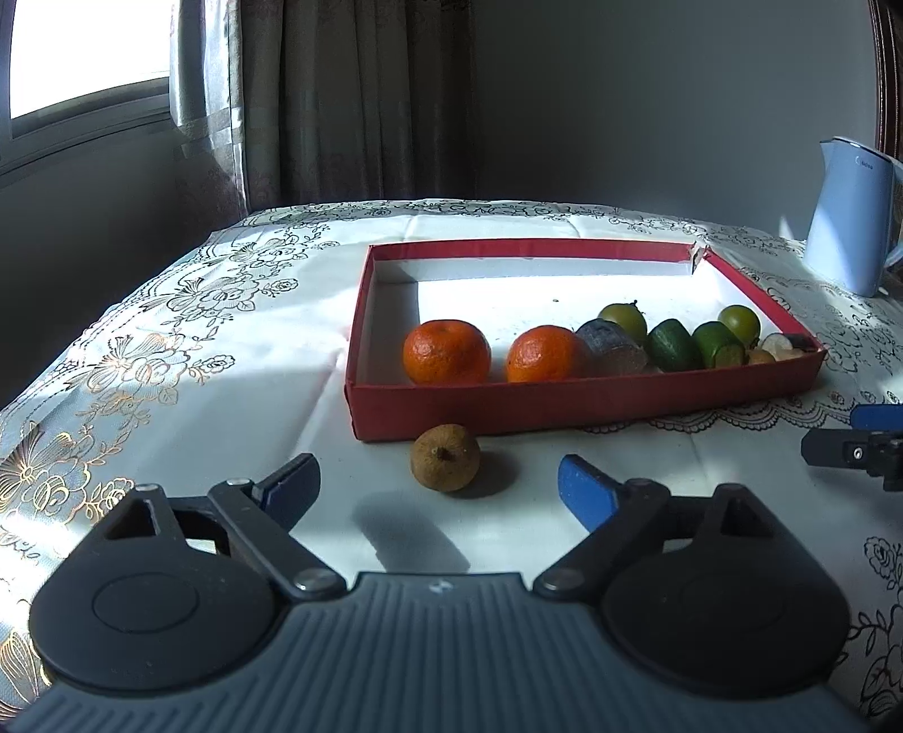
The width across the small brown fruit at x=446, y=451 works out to 3 centimeters.
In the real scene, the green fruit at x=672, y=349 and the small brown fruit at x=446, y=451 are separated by 16 centimeters, point to point.
